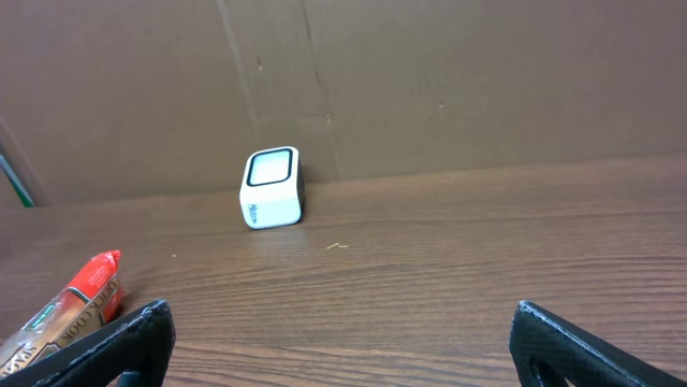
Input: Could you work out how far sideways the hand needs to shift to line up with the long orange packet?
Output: Left 27.0 centimetres.
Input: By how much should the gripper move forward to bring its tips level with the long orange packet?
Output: 19.8 centimetres.
